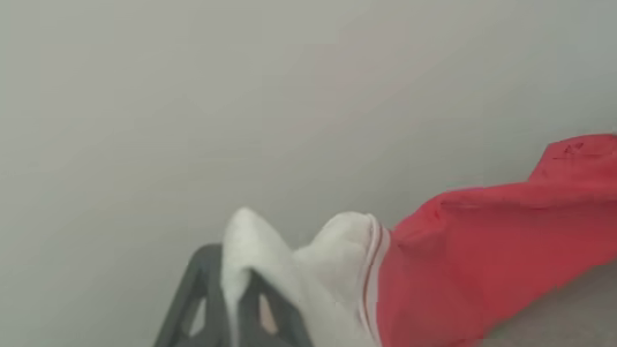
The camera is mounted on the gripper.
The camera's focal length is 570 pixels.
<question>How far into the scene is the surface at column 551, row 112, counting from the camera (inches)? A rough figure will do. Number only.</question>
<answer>22</answer>
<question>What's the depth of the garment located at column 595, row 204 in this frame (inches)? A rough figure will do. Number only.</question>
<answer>11</answer>
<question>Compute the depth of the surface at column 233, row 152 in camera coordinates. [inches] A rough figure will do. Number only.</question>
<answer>16</answer>
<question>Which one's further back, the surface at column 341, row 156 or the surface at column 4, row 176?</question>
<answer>surface at column 341, row 156</answer>
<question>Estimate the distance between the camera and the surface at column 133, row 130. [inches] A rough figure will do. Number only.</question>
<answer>15</answer>
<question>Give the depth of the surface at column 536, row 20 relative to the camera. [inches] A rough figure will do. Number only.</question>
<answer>19</answer>
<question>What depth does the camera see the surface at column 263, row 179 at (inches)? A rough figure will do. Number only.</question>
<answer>17</answer>
